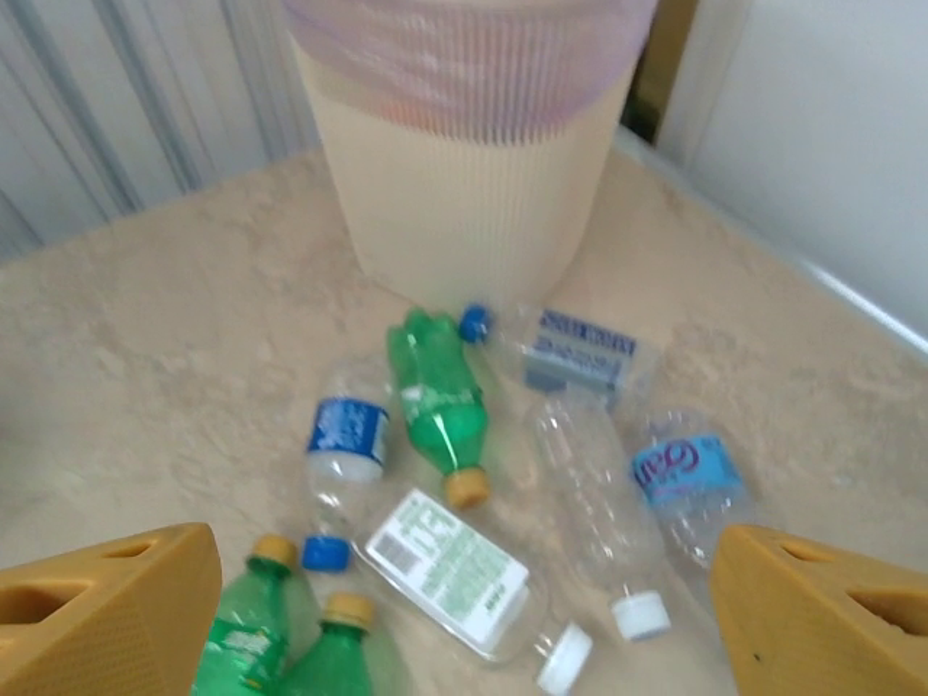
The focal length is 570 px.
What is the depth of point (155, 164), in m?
0.676
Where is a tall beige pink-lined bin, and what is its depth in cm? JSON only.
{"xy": [469, 115], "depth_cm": 35.0}
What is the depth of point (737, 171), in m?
0.688
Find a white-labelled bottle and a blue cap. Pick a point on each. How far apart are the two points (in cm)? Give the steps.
White-labelled bottle: at (479, 590), depth ≈ 34.7 cm
Blue cap: at (326, 554), depth ≈ 36.9 cm
Difference in the image plane ≈ 9.9 cm
Depth difference = 36.9 - 34.7 = 2.2 cm
Distance = √(difference in the image plane² + depth difference²) = √(9.9² + 2.2²) = 10.1 cm
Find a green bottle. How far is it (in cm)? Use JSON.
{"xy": [334, 667], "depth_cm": 32.0}
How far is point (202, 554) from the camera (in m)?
0.090
